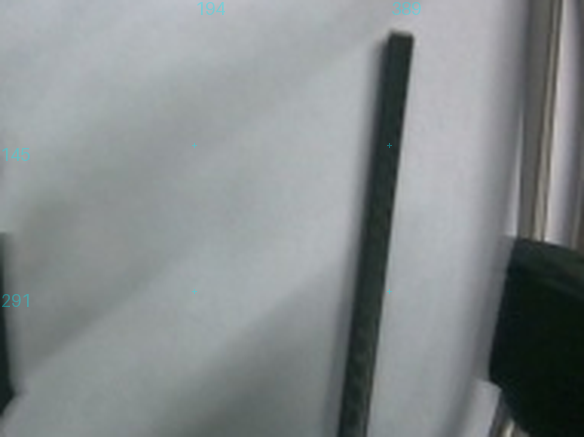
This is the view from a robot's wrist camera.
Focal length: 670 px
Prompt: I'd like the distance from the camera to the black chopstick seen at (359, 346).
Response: 14.1 centimeters.

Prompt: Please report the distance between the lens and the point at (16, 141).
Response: 14.3 centimeters.

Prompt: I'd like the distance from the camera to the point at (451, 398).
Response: 14.1 centimeters.

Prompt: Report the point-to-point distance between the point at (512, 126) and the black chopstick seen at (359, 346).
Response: 6.6 centimeters.

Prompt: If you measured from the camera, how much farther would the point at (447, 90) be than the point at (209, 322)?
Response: 2.9 centimeters.

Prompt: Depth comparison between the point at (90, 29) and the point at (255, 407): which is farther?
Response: The point at (90, 29).

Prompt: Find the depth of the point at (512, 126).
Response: 16.6 centimeters.

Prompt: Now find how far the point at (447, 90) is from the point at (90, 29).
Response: 8.6 centimeters.

